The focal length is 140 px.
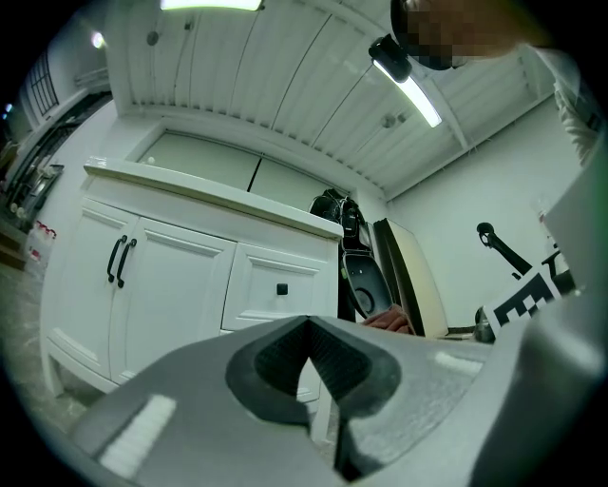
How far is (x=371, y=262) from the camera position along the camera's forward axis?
3.017 feet

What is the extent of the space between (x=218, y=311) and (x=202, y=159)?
2.20m

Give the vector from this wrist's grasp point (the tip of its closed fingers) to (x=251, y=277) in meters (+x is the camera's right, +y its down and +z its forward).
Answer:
(-0.150, 0.033, 0.251)

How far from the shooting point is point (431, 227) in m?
1.96

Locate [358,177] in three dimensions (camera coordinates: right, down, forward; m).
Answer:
(1.034, -1.294, 2.511)

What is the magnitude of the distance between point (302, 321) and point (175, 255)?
1.231 ft

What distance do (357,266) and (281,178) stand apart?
1.77 m

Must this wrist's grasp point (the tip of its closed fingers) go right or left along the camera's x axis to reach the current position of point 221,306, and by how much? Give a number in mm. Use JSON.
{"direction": "left", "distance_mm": 209}

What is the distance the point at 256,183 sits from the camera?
1.83m

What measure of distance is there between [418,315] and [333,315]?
1.57 metres

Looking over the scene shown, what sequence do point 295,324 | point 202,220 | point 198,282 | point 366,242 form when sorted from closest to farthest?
point 295,324, point 198,282, point 202,220, point 366,242

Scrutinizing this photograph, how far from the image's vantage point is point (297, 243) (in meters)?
0.46

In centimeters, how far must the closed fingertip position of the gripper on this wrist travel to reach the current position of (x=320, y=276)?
35.3

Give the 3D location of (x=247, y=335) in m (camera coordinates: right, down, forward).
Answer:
(-0.034, 0.054, 0.073)

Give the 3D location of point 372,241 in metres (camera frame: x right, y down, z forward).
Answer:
(1.004, -0.051, 1.993)

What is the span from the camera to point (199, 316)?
27.5 cm

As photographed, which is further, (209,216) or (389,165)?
(389,165)

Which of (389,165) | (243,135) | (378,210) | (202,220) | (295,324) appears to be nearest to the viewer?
(295,324)

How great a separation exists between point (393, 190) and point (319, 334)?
3.31 meters

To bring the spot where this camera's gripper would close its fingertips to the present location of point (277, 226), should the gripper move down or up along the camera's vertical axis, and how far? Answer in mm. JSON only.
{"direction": "up", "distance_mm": 110}

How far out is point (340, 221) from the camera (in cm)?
88.8

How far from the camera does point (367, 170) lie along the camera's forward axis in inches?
93.95

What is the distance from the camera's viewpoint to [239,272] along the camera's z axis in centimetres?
34.7

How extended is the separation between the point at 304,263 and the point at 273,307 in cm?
15.8

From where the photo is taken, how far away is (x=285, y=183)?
6.747 ft

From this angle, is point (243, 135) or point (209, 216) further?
point (243, 135)

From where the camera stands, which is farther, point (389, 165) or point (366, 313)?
point (389, 165)
